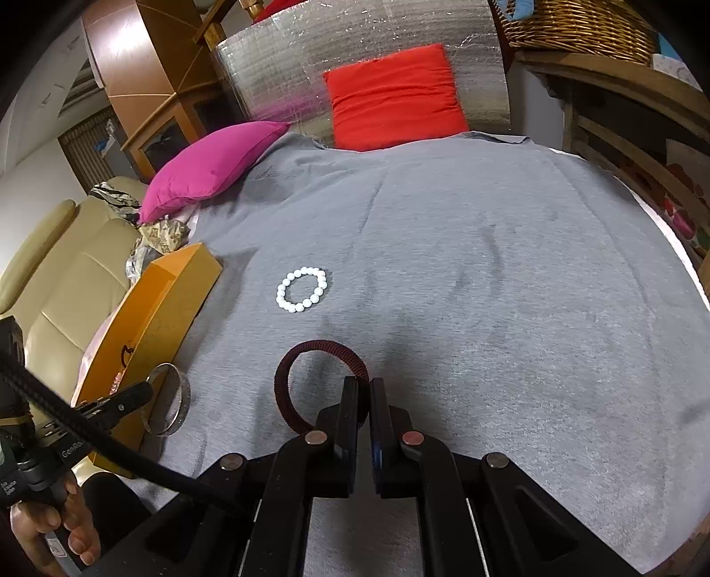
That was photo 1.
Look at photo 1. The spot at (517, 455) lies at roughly 14 centimetres from the camera.
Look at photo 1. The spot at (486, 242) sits 27 centimetres from the camera.
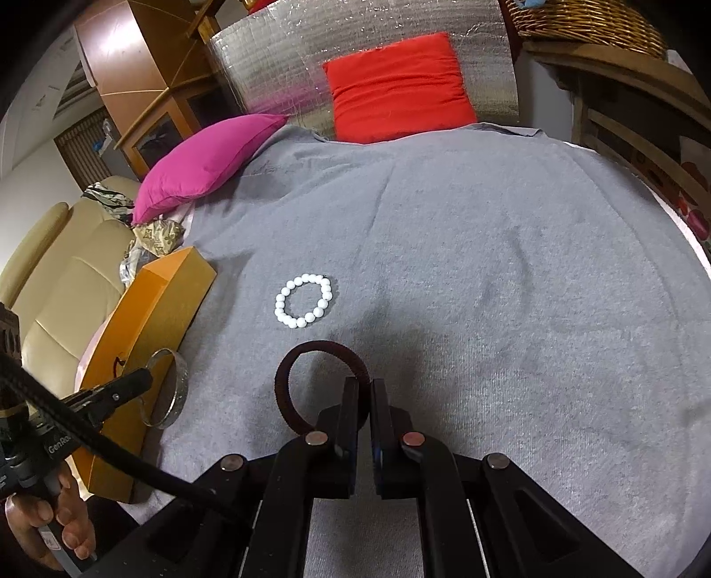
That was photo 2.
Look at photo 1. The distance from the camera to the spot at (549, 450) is 13 centimetres.
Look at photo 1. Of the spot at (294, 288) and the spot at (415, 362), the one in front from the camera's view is the spot at (415, 362).
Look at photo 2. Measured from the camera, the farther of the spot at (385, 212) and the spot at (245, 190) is the spot at (245, 190).
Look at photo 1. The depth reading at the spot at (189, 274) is 34 centimetres.
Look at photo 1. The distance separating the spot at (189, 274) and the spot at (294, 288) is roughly 18 centimetres.
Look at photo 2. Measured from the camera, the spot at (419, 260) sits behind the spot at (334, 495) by 19 centimetres.
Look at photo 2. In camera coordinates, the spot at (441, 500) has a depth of 5 centimetres.
